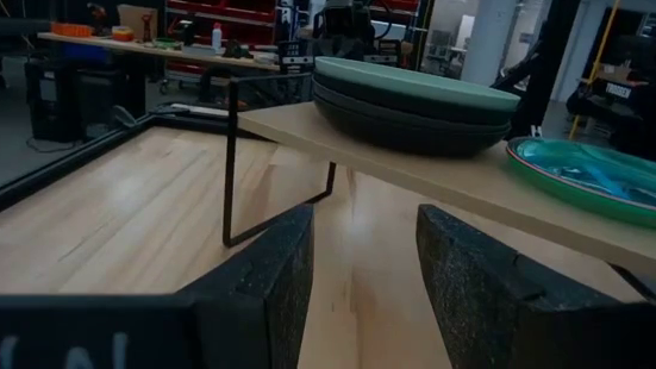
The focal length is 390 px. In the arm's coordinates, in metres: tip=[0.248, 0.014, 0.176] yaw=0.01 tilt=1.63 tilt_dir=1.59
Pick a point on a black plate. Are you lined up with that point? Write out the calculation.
Black plate: pixel (391, 100)
Where the gripper would land if it went straight down: below the image
Offset right in the image ≈ 0.030 m
Offset up in the image ≈ 0.205 m
Image right, in the arm's axes = (cos(yaw), sin(yaw)) = (cos(0.01), sin(0.01)) = (1.000, 0.010)
Image up, in the arm's axes = (-sin(yaw), cos(yaw)) = (-0.010, 1.000)
Move = offset right × image right + offset up × image up = 0.030 × (1.000, 0.010) + 0.205 × (-0.010, 1.000) = (0.028, 0.205) m
New position = tip + move = (0.248, 0.014) + (0.028, 0.205) = (0.276, 0.219) m
Length of the move = √(0.028² + 0.205²) = 0.207 m
Lined up (within 0.02 m)? 0.207 ≥ 0.02, so no
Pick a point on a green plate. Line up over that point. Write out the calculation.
Green plate: pixel (423, 85)
Where the gripper would land if it went straight down: below the image
Offset right in the image ≈ 0.051 m
Offset up in the image ≈ 0.198 m
Image right, in the arm's axes = (cos(yaw), sin(yaw)) = (cos(0.01), sin(0.01)) = (1.000, 0.010)
Image up, in the arm's axes = (-sin(yaw), cos(yaw)) = (-0.010, 1.000)
Move = offset right × image right + offset up × image up = 0.051 × (1.000, 0.010) + 0.198 × (-0.010, 1.000) = (0.049, 0.199) m
New position = tip + move = (0.248, 0.014) + (0.049, 0.199) = (0.297, 0.213) m
Length of the move = √(0.049² + 0.199²) = 0.205 m
Lined up already (within 0.02 m)? 0.205 ≥ 0.02, so no
